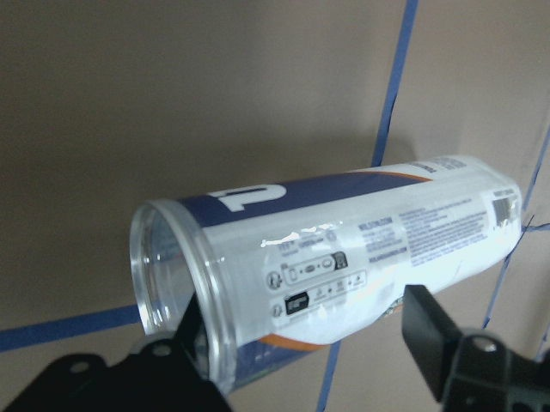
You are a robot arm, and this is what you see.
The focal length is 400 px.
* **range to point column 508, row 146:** 34.5 centimetres.
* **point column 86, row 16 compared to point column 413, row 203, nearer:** Point column 86, row 16.
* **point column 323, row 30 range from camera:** 19.7 centimetres.
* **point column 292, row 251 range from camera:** 13.7 centimetres.
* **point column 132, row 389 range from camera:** 9.7 centimetres.
